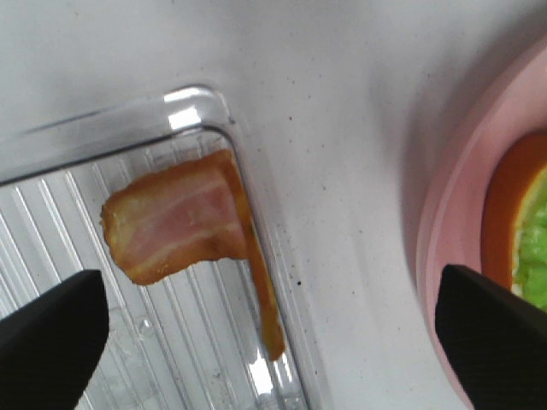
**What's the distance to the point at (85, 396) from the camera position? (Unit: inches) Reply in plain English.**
The camera is separated from the point at (85, 396) by 7.9 inches.

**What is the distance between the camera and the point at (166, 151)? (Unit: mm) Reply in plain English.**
Relative to the camera, the point at (166, 151) sits at a depth of 174 millimetres.

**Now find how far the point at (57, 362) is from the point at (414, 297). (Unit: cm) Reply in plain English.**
Taking depth into account, the point at (414, 297) and the point at (57, 362) are 16.1 centimetres apart.

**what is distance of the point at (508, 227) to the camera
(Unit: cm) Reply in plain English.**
From the lens, the point at (508, 227) is about 17.3 centimetres away.

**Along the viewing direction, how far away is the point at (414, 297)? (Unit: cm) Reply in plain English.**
The distance from the camera to the point at (414, 297) is 20.5 centimetres.

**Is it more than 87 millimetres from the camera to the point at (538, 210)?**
yes

